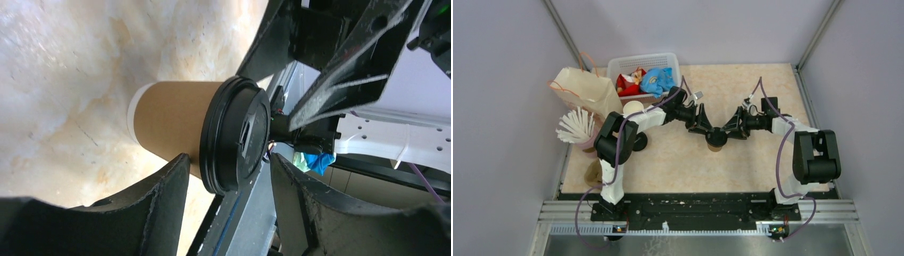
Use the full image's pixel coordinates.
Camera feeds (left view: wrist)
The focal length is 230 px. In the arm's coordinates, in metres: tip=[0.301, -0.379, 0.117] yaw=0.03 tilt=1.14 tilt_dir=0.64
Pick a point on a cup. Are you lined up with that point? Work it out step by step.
Cup: at (169, 125)
Where the gripper would land if lowered vertically: (148, 137)
Error right in the picture ≈ -0.006 m (as if seen from straight overhead; perspective puts the point's pixel right of the landing spot)
Error up in the picture ≈ 0.017 m
Picture right, in the arm's axes = (cos(yaw), sin(yaw)) = (cos(0.03), sin(0.03)) = (1.000, 0.030)
Picture up, in the arm's axes = (-sin(yaw), cos(yaw)) = (-0.030, 1.000)
Move = error right × picture right + error up × picture up = -0.006 × (1.000, 0.030) + 0.017 × (-0.030, 1.000) = (-0.007, 0.017) m
Goal = tip + move = (0.301, -0.379) + (-0.007, 0.017) = (0.294, -0.362) m
Length of the move = √((-0.007)² + 0.017²) = 0.018 m
Lined up (within 0.02 m)? 0.018 < 0.02, so yes
